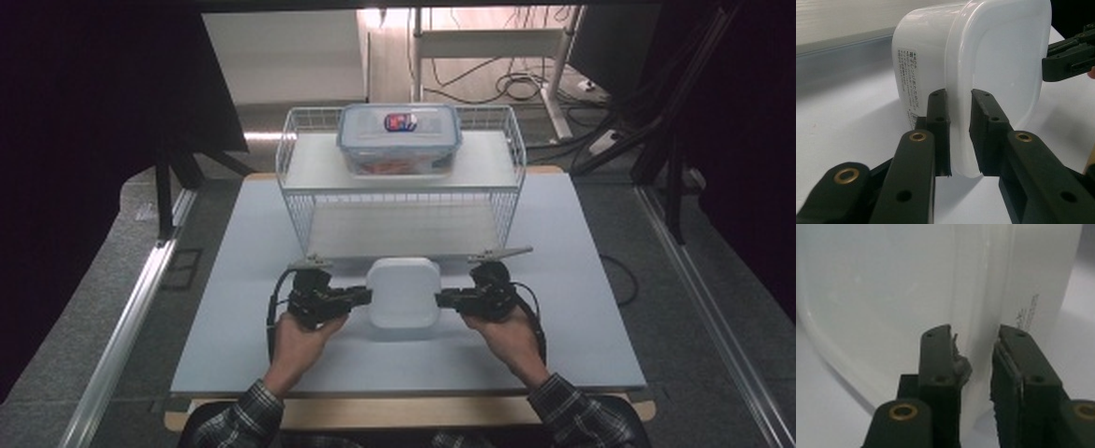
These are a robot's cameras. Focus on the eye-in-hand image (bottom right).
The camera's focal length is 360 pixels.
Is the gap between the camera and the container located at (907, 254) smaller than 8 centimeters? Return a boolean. False
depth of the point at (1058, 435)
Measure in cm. ~7 centimeters.
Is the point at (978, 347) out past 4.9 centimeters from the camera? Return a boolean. True
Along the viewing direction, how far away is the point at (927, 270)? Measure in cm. ~12 centimeters.
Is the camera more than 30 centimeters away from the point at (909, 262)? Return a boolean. False
